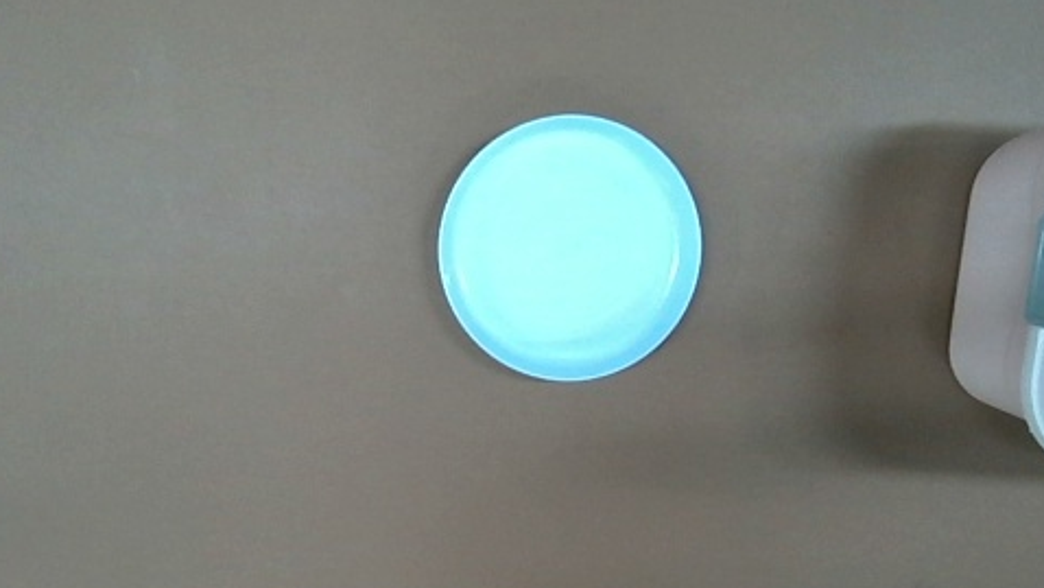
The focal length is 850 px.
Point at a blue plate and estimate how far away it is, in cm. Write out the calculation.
Position in the image: (571, 221)
Endpoints: (570, 114), (570, 379)
Size in the image = 379 - 114 = 265 px
Real size ≈ 18.5 cm
Depth = focal length * real size / size in the image = 850 * 18.5 / 265 = 59.3 cm
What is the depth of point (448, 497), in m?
0.642
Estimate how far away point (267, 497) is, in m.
0.639
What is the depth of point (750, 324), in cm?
62.7
